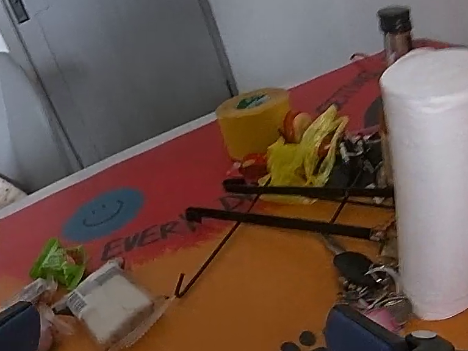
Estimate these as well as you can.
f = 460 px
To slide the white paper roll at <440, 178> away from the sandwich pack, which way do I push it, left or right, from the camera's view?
right
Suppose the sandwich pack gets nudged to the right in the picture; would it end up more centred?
yes
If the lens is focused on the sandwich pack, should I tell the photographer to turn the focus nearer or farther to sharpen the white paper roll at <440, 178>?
nearer
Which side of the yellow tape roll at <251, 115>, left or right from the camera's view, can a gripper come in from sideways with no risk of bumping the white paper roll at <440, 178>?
left
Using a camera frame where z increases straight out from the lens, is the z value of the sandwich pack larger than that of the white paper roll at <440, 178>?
yes
